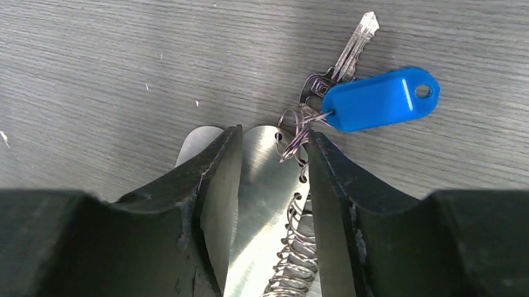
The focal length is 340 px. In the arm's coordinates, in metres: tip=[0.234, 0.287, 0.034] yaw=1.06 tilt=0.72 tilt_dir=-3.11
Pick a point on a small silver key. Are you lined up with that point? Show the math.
Small silver key: at (318, 85)
Where the gripper would land, going straight down: (289, 127)
Offset right in the image ≈ 0.013 m
Offset up in the image ≈ 0.021 m
Image right, in the arm's axes = (cos(yaw), sin(yaw)) = (cos(1.06), sin(1.06)) = (0.489, 0.872)
Image up, in the arm's axes = (-sin(yaw), cos(yaw)) = (-0.872, 0.489)
Move = offset right * image right + offset up * image up = 0.013 * (0.489, 0.872) + 0.021 * (-0.872, 0.489) = (-0.012, 0.022) m
Goal = tip + move = (0.234, 0.287) + (-0.012, 0.022) = (0.222, 0.309) m
Length of the move = sqrt((-0.012)^2 + 0.022^2) = 0.025 m
Lined up (within 0.02 m)? 0.025 >= 0.02, so no
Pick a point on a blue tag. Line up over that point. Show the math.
Blue tag: at (403, 95)
Where the gripper would land, going straight down: (289, 127)
Offset right in the image ≈ 0.050 m
Offset up in the image ≈ 0.023 m
Image right, in the arm's axes = (cos(yaw), sin(yaw)) = (cos(1.06), sin(1.06)) = (0.489, 0.872)
Image up, in the arm's axes = (-sin(yaw), cos(yaw)) = (-0.872, 0.489)
Move = offset right * image right + offset up * image up = 0.050 * (0.489, 0.872) + 0.023 * (-0.872, 0.489) = (0.004, 0.055) m
Goal = tip + move = (0.234, 0.287) + (0.004, 0.055) = (0.238, 0.342) m
Length of the move = sqrt(0.004^2 + 0.055^2) = 0.055 m
Lined up before moving (within 0.02 m)? 0.055 >= 0.02, so no
